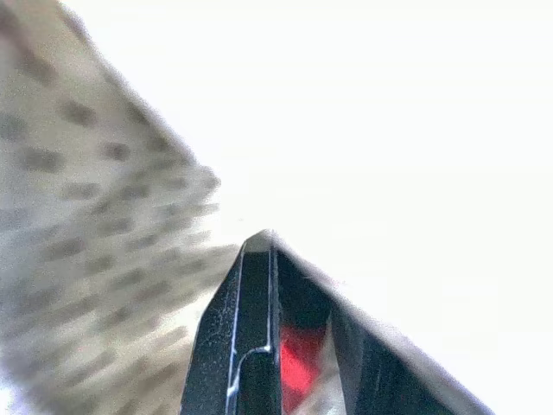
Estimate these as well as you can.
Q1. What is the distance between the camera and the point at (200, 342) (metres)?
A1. 0.070 metres

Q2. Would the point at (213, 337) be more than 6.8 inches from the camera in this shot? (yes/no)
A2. No

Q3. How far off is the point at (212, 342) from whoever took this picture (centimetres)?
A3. 6.8 centimetres

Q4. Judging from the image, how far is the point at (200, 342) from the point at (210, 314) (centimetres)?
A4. 0.6 centimetres

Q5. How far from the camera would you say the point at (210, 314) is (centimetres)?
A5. 7.4 centimetres

